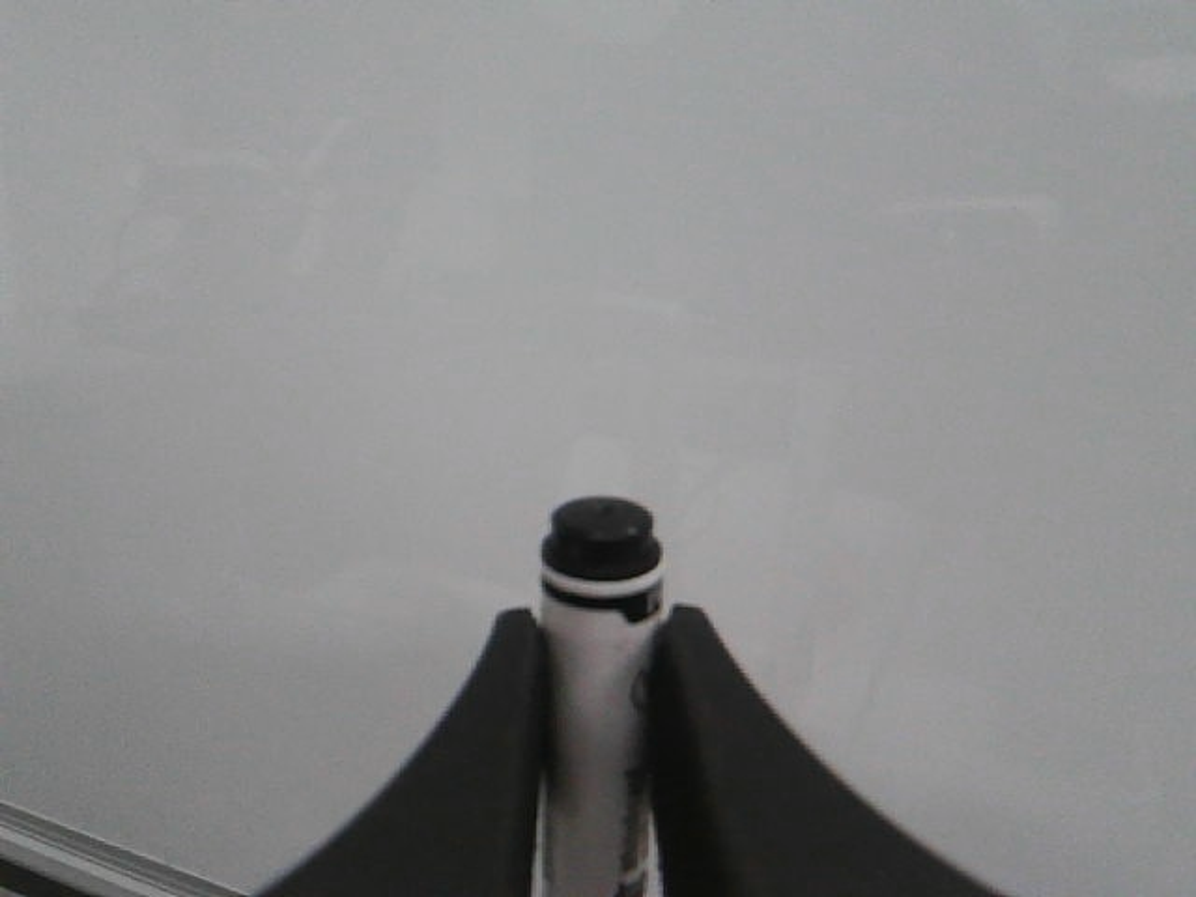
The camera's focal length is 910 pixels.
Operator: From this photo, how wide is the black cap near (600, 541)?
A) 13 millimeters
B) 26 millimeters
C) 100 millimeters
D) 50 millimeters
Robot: A
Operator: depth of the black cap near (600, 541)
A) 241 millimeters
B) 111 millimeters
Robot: B
